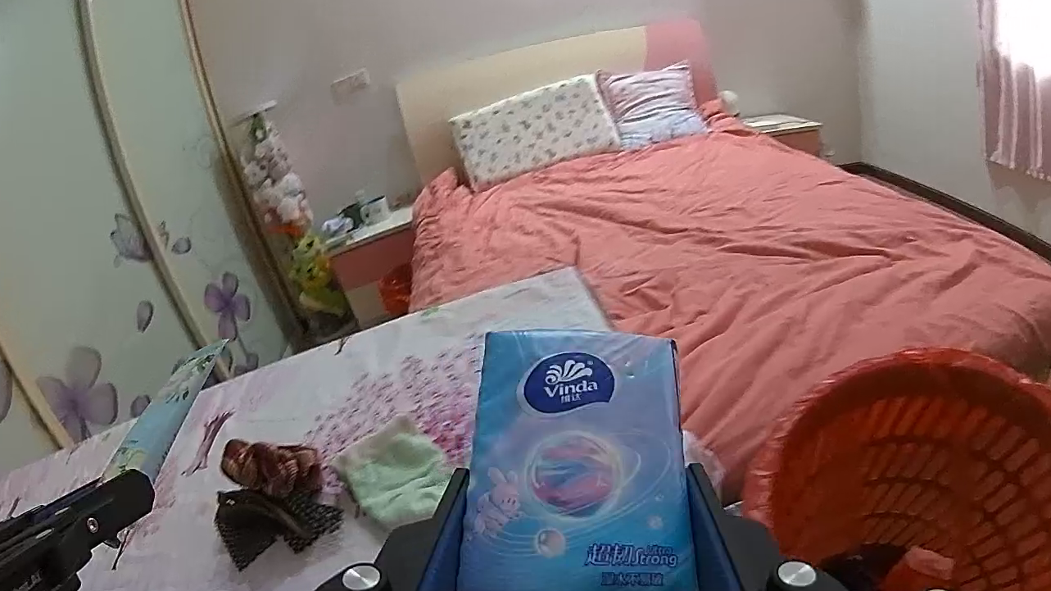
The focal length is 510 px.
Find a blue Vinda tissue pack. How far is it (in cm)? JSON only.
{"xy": [573, 442], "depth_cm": 10.6}
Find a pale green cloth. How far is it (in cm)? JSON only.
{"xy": [393, 475], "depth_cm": 31.4}
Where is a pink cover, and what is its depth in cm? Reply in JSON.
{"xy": [746, 247], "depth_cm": 110.0}
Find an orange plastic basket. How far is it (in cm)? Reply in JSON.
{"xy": [950, 475], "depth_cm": 34.3}
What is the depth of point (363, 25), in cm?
174.7
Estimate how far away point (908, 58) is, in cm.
198.5
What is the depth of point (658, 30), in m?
2.031
